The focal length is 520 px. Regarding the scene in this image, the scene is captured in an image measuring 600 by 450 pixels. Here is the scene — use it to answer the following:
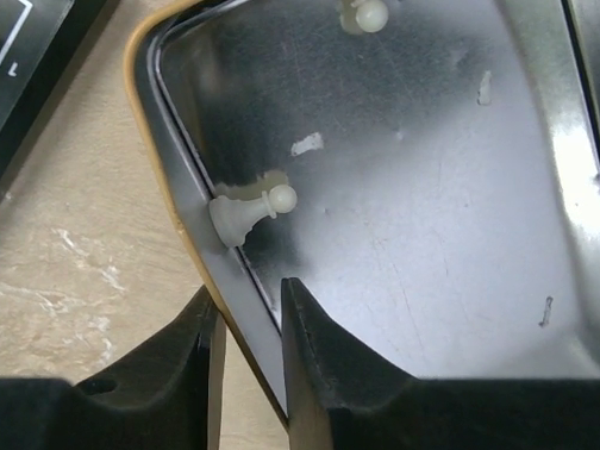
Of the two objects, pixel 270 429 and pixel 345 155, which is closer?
pixel 345 155

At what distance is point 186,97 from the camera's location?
0.474 feet

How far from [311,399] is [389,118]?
4.16 inches

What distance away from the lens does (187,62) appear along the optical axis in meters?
0.142

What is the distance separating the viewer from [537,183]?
6.72 inches

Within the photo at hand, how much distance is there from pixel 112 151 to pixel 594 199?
0.507ft

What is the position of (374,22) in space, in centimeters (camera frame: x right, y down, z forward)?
(2.0, -5.6, 14.4)

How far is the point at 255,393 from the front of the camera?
18.4 cm

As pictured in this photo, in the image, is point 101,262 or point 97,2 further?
point 101,262

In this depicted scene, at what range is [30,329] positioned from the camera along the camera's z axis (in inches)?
6.50

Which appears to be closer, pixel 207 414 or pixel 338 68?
pixel 207 414

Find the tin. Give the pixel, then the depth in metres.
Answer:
(458, 238), 0.172 metres

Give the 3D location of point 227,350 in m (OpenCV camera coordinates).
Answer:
(-0.025, 0.043, 0.177)

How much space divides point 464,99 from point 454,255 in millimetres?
50

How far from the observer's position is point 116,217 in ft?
0.516

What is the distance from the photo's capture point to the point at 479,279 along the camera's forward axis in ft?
0.582

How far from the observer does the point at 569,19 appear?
159 mm

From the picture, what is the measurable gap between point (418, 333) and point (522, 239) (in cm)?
4.6
